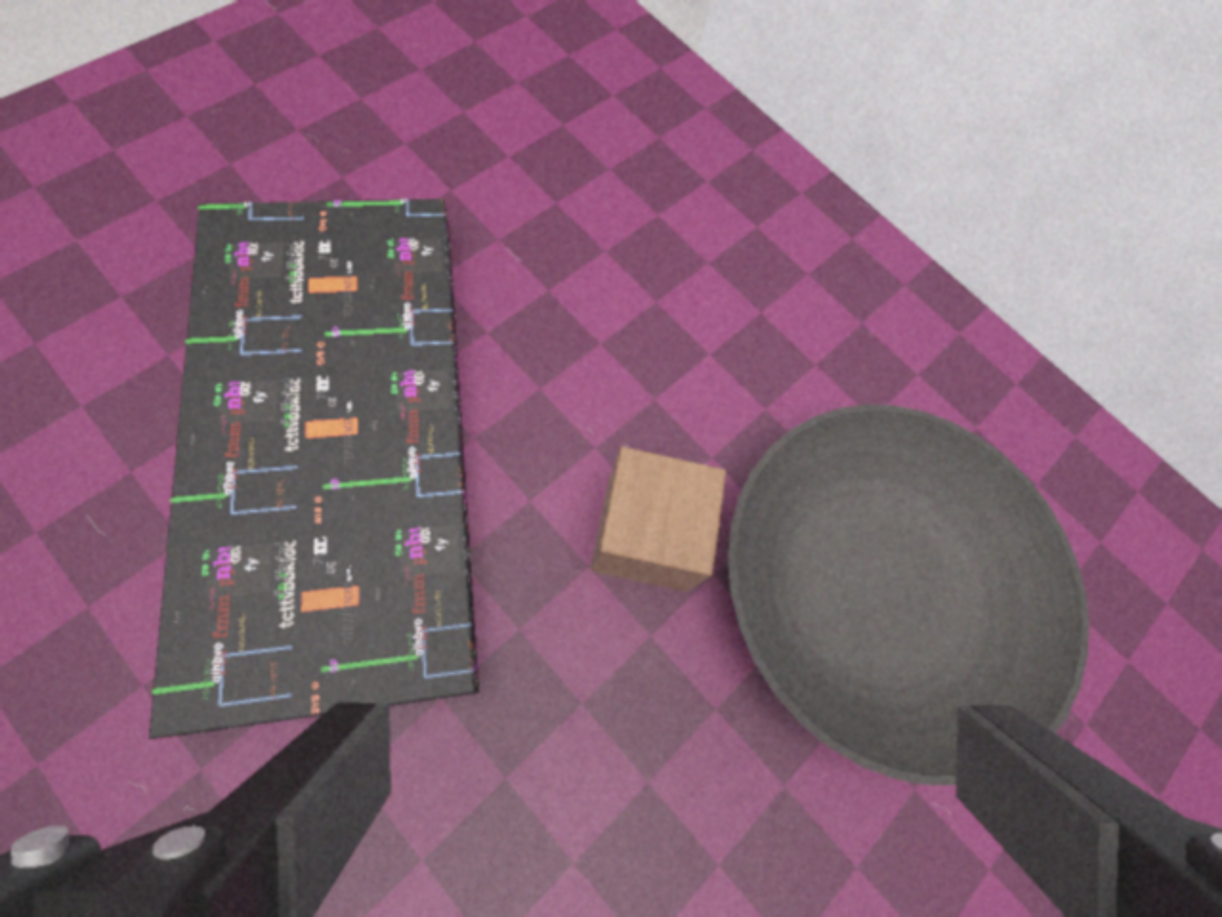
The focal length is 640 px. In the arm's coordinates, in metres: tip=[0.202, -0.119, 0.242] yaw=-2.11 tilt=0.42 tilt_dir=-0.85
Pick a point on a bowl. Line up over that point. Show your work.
Bowl: at (904, 587)
Going straight down, the gripper lands at: (590, 717)
Error right in the image ≈ 0.136 m
Error up in the image ≈ 0.052 m
Image right, in the arm's axes = (cos(yaw), sin(yaw)) = (cos(-2.11), sin(-2.11)) = (-0.513, -0.858)
Image up, in the arm's axes = (-sin(yaw), cos(yaw)) = (0.858, -0.513)
Move = error right × image right + error up × image up = 0.136 × (-0.513, -0.858) + 0.052 × (0.858, -0.513) = (-0.025, -0.143) m
Target = tip + move = (0.202, -0.119) + (-0.025, -0.143) = (0.177, -0.262) m
Distance to move = √((-0.025)² + (-0.143)²) = 0.145 m
Already lined up (within 0.02 m)? 0.145 ≥ 0.02, so no
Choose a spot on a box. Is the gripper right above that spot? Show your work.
Box: at (316, 470)
Going straight down, the gripper lands at: (590, 717)
Error right in the image ≈ -0.111 m
Error up in the image ≈ 0.090 m
Image right, in the arm's axes = (cos(yaw), sin(yaw)) = (cos(-2.11), sin(-2.11)) = (-0.513, -0.858)
Image up, in the arm's axes = (-sin(yaw), cos(yaw)) = (0.858, -0.513)
Move = error right × image right + error up × image up = -0.111 × (-0.513, -0.858) + 0.090 × (0.858, -0.513) = (0.134, 0.049) m
Target = tip + move = (0.202, -0.119) + (0.134, 0.049) = (0.336, -0.070) m
Distance to move = √(0.134² + 0.049²) = 0.143 m
Lined up (within 0.02 m)? 0.143 ≥ 0.02, so no
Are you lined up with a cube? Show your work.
Cube: at (659, 520)
Going straight down, the gripper lands at: (590, 717)
Error right in the image ≈ 0.020 m
Error up in the image ≈ 0.069 m
Image right, in the arm's axes = (cos(yaw), sin(yaw)) = (cos(-2.11), sin(-2.11)) = (-0.513, -0.858)
Image up, in the arm's axes = (-sin(yaw), cos(yaw)) = (0.858, -0.513)
Move = error right × image right + error up × image up = 0.020 × (-0.513, -0.858) + 0.069 × (0.858, -0.513) = (0.049, -0.053) m
Target = tip + move = (0.202, -0.119) + (0.049, -0.053) = (0.251, -0.172) m
Distance to move = √(0.049² + (-0.053)²) = 0.072 m
Lined up (within 0.02 m)? 0.072 ≥ 0.02, so no
